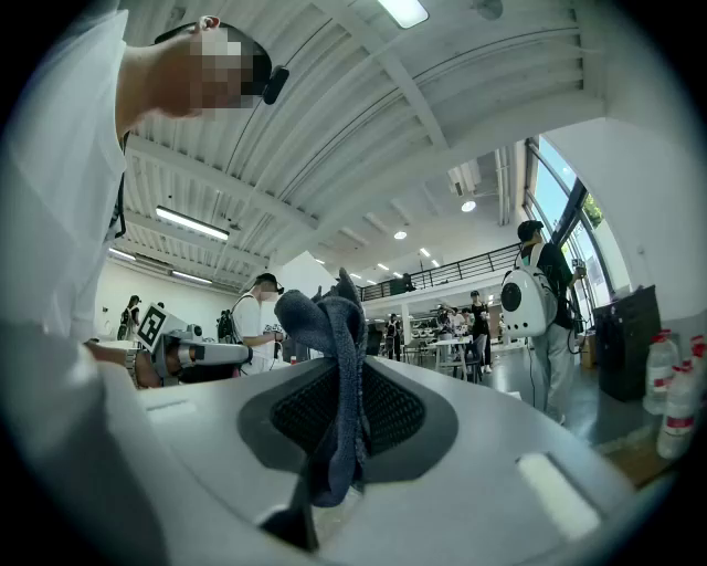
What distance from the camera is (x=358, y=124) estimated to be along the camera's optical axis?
3.956 ft

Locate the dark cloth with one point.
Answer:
(333,332)

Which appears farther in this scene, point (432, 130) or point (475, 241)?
point (475, 241)

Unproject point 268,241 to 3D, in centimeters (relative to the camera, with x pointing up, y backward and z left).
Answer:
(70.5, -303.5, 170.6)

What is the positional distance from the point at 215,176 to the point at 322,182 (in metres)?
1.288

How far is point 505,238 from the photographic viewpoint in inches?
205.54

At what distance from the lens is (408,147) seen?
1.423m

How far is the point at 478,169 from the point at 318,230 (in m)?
5.249

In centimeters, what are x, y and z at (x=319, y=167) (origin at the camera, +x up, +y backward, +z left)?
(122.7, -164.7, 39.9)

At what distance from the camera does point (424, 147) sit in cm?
138.6

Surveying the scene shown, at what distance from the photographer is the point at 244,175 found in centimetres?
159.6

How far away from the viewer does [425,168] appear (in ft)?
4.625

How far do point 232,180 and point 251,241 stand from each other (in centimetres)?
160.5

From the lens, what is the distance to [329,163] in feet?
5.270

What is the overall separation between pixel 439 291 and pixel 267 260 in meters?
6.327

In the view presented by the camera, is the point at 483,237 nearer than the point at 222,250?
No

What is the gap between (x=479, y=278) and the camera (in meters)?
5.534

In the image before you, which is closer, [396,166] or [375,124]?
[375,124]
